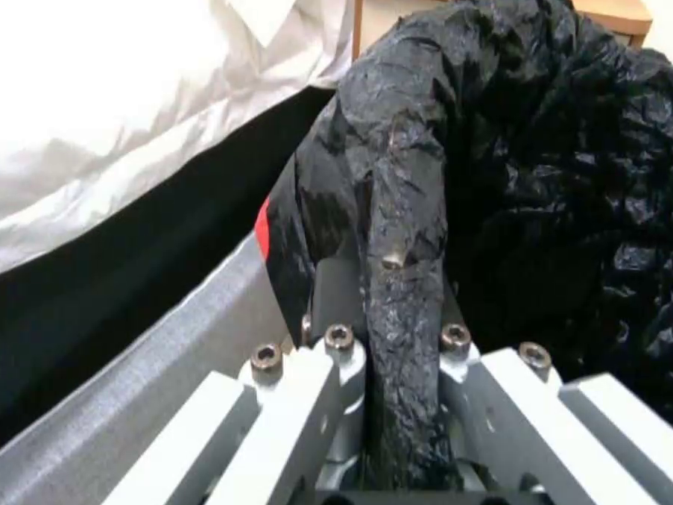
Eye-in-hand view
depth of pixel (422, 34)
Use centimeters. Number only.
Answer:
12.8
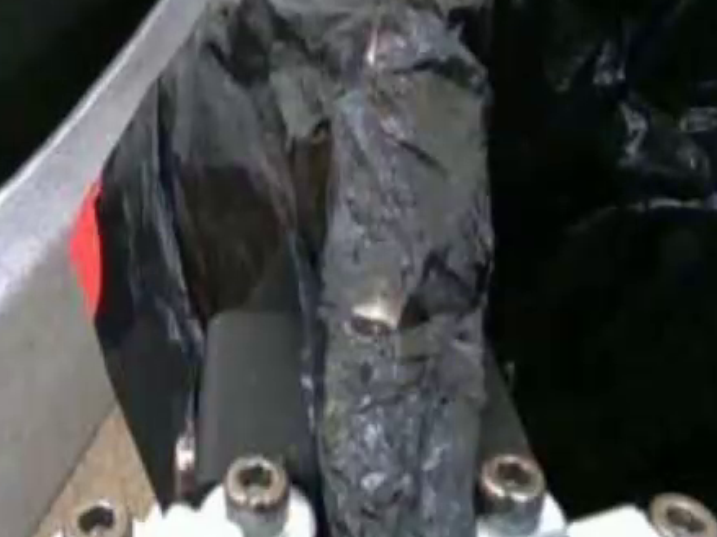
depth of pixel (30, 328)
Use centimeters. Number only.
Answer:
46.9
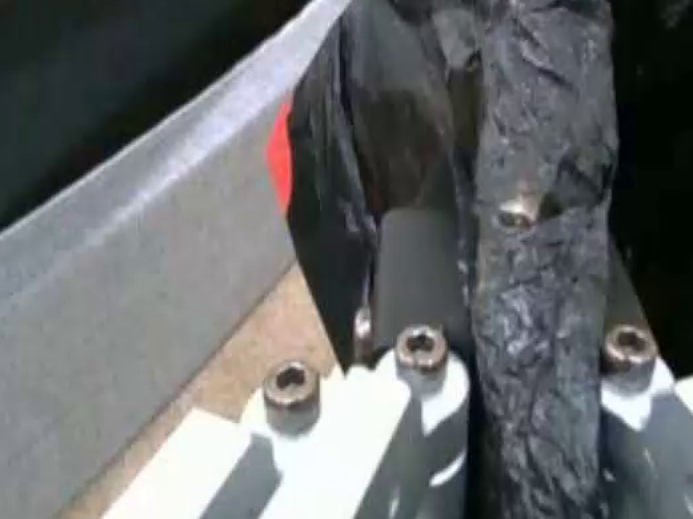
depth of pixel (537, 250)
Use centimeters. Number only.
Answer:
9.3
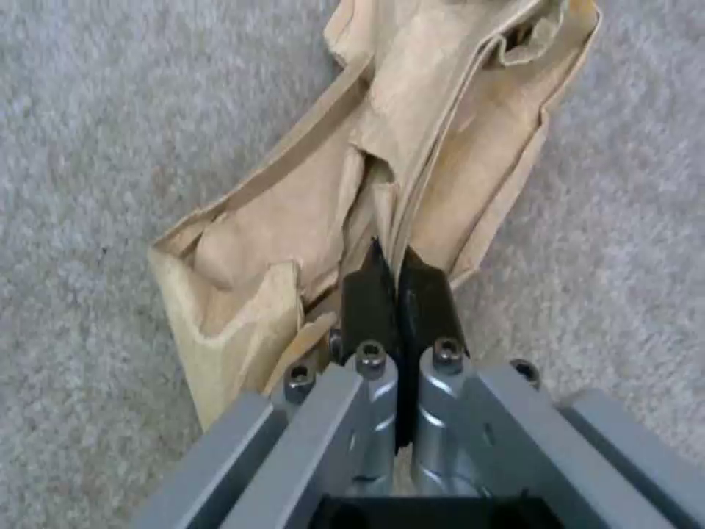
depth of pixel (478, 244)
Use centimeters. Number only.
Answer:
15.4
